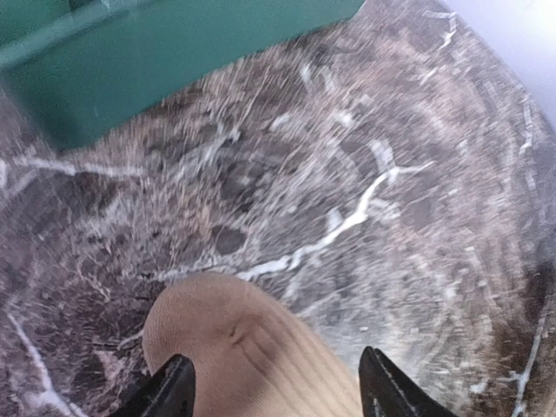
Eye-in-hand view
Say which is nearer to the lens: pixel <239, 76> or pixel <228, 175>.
pixel <228, 175>
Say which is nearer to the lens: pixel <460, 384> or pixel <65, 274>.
pixel <65, 274>
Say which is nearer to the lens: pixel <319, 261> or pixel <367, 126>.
pixel <319, 261>
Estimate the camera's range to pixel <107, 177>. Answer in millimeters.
141
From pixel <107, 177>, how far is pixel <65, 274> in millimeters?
55
